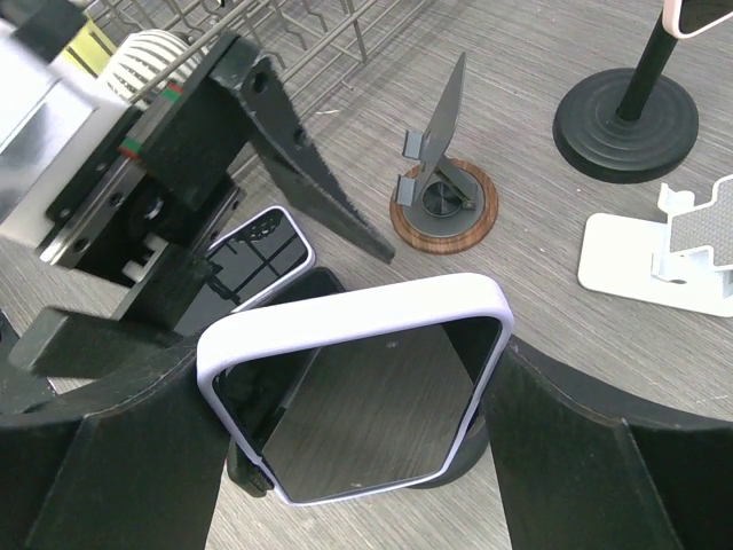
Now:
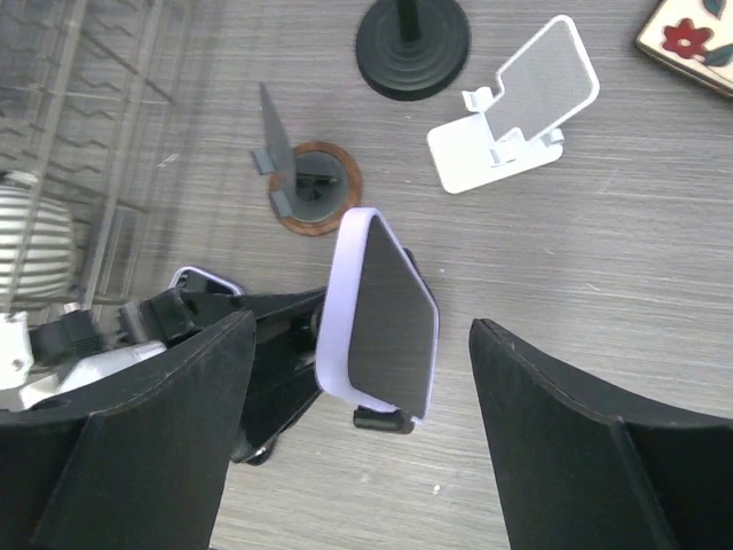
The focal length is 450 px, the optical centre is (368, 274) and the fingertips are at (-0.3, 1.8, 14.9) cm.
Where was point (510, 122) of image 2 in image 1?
[703, 237]
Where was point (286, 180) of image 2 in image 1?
[424, 172]
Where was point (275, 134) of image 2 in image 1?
[441, 120]
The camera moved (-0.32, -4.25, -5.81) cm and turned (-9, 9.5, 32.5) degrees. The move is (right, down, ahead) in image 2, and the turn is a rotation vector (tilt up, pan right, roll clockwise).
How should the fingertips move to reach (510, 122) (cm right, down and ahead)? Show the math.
Match in image 1: (703, 237)
Lens distortion: small
With the camera's turn undone = (703, 237) rotated by (9, -9.5, -32.5) degrees = (531, 25)
Shift in y = 25 − 122 = -97 px
Pixels from centre = 25 − 274 = -249 px
Depth = (focal length × move down − pixels from centre × move ahead) ÷ shift = (450 × (-4.25) − (-249) × (-5.81)) ÷ (-97) = (-1912.5 − 1446.69) ÷ (-97) = -3359.19 ÷ (-97) = 34.6 cm
Right of the camera = (x − centre x) × depth ÷ focal length = (510 − 368) × 34.6 ÷ 450 = 10.9 cm
Down from the camera = (y − centre y) × depth ÷ focal length = (122 − 274) × 34.6 ÷ 450 = -11.7 cm
From the fingertips = (right, down, depth) − fingertips = (10.9, -11.7, 34.6) − (-0.3, 1.8, 14.9) = (11.2, -13.5, 19.7) cm
Would closing now pinch that exact spot? no
